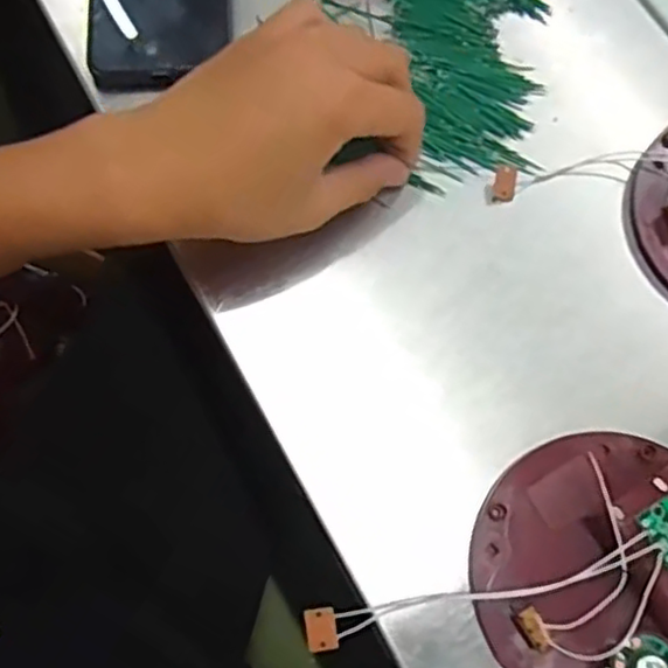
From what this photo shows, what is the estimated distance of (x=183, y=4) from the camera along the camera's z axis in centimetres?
43.5

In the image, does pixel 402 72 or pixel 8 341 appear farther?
pixel 8 341

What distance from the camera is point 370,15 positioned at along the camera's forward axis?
1.394 feet

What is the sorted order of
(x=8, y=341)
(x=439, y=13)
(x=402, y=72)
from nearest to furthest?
(x=402, y=72), (x=439, y=13), (x=8, y=341)

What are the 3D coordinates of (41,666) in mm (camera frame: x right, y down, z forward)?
(-148, 167, 387)

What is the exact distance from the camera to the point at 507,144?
40.6 centimetres

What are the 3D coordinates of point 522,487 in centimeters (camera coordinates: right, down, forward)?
(8.5, 6.9, 35.4)

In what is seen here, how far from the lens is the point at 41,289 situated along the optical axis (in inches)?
32.60

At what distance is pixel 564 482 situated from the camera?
0.35 meters

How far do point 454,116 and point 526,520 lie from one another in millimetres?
207

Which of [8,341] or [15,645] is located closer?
[15,645]

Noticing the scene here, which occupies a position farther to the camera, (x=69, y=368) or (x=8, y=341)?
(x=8, y=341)

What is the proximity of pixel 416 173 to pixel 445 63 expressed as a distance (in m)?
0.07

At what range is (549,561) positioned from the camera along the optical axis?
34.6cm

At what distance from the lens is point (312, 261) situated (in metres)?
0.40

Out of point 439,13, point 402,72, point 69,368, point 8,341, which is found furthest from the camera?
point 8,341

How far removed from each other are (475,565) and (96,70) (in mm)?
311

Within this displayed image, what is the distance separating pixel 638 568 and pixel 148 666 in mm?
255

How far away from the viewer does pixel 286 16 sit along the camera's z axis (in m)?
0.34

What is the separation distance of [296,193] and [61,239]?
101mm

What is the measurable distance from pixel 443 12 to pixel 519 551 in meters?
0.28

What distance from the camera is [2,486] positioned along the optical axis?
1.674ft

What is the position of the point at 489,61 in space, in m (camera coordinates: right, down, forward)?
(0.085, -0.149, 0.416)
